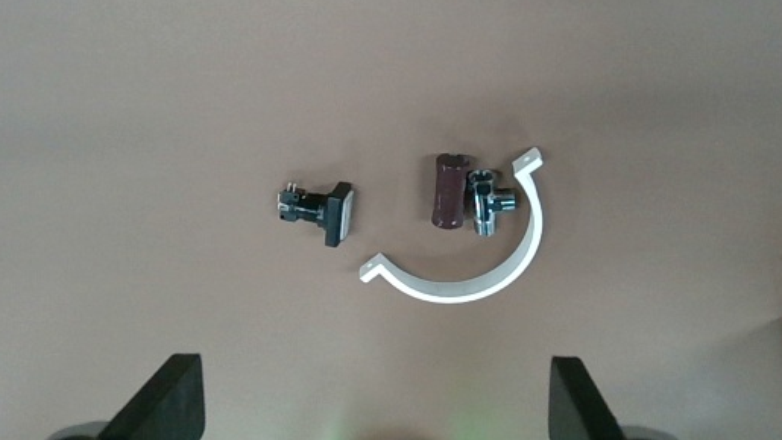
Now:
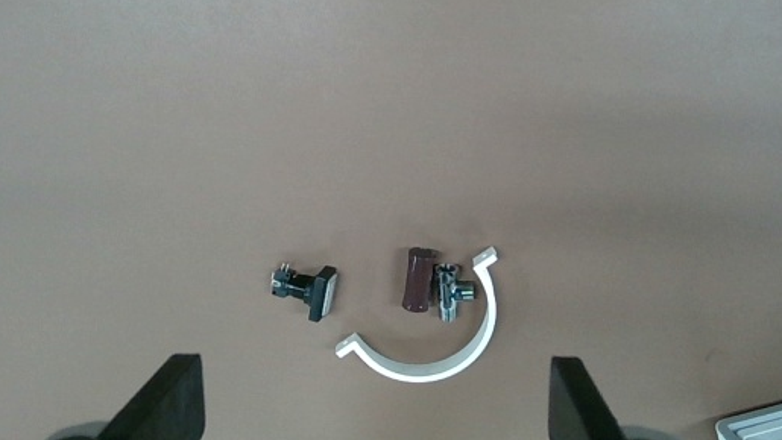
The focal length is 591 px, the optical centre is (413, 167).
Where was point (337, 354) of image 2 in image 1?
[362, 279]
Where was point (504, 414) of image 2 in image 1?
[552, 328]
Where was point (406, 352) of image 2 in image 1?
[439, 270]
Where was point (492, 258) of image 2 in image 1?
[536, 162]
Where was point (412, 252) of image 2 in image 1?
[440, 160]
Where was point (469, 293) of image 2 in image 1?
[510, 203]
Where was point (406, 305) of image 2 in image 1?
[436, 221]
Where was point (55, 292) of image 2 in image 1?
[35, 232]
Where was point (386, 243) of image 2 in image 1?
[408, 150]
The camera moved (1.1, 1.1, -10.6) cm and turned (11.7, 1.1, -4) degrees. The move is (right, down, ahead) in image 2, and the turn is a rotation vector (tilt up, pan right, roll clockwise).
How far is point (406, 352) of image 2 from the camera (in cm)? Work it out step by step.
Match in image 1: (439, 270)
Lens distortion: small
Without the rotation = (439, 270) rotated by (-11.7, -1.1, 4) degrees = (417, 402)
Parallax in y = 402 - 352 = 50 px
Pixels from centre = 402 - 167 = 235 px
Depth = (focal length * move down - pixels from centre * move ahead) / parallax = (591 * 1.1 - 235 * (-10.6)) / 50 = (650.1 - (-2491)) / 50 = 3141.1 / 50 = 62.8 cm
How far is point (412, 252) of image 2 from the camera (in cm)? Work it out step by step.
Match in image 1: (440, 160)
Lens distortion: small
Without the rotation = (440, 160) rotated by (-11.7, -1.1, 4) degrees = (425, 284)
Parallax in y = 284 - 252 = 32 px
Pixels from centre = 284 - 167 = 117 px
Depth = (focal length * move down - pixels from centre * move ahead) / parallax = (591 * 1.1 - 117 * (-10.6)) / 32 = (650.1 - (-1240.2)) / 32 = 1890.3 / 32 = 59.1 cm
